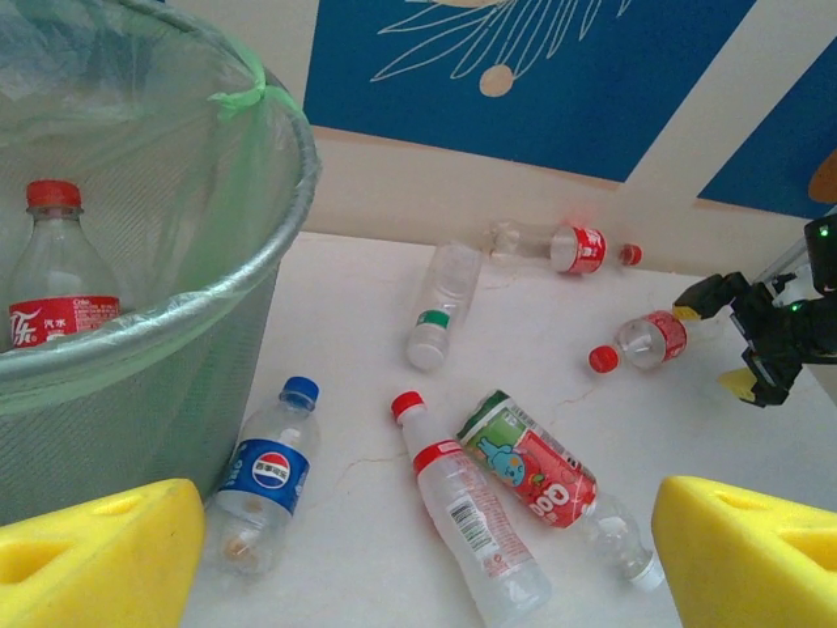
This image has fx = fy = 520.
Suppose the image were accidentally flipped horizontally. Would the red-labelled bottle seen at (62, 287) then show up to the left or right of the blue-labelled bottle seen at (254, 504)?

right

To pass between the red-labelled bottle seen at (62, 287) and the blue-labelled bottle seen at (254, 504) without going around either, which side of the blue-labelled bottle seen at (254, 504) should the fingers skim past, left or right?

left

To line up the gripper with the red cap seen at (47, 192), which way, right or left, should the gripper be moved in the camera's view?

left

